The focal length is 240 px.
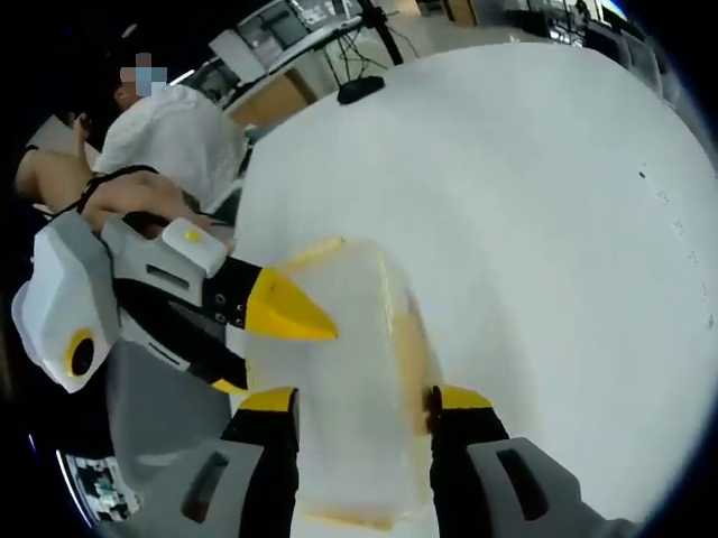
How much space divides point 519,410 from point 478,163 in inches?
9.28

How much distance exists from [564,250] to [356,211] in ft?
0.70

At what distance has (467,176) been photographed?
212 mm

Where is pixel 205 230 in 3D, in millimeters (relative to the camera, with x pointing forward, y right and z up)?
(109, -87, 25)

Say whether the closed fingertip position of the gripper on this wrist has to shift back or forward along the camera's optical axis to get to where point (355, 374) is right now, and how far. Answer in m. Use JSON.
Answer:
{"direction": "forward", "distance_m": 0.062}

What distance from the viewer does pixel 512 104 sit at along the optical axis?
220 mm

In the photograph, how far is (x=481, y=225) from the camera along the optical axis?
0.19m

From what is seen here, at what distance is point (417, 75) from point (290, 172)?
1.050 feet

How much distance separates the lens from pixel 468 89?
0.27m

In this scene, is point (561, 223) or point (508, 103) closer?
point (561, 223)

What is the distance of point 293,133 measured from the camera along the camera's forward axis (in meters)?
0.42

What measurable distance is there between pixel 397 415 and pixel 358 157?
29.9cm

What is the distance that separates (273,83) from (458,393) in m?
2.02

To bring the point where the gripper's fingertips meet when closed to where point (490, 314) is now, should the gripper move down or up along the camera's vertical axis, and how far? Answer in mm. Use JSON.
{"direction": "up", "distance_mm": 26}

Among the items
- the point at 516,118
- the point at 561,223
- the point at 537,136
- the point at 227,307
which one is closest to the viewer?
the point at 227,307

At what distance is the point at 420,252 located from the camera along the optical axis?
0.20 m

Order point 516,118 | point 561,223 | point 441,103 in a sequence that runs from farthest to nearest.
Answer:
point 441,103
point 516,118
point 561,223

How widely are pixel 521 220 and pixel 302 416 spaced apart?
0.27m

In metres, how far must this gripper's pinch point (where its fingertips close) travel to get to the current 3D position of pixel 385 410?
0.07

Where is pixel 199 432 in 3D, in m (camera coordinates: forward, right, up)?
(0.208, -0.218, -0.209)

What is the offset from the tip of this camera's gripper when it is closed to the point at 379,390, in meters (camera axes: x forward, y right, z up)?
(0.048, 0.002, -0.037)

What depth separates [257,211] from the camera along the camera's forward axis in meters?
0.35

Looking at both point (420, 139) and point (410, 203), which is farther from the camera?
point (420, 139)

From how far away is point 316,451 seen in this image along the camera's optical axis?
174 mm

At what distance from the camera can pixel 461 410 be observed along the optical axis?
0.07 metres

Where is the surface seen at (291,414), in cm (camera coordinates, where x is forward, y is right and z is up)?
(7.7, -2.8, -5.3)

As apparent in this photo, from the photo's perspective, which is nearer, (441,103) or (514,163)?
(514,163)
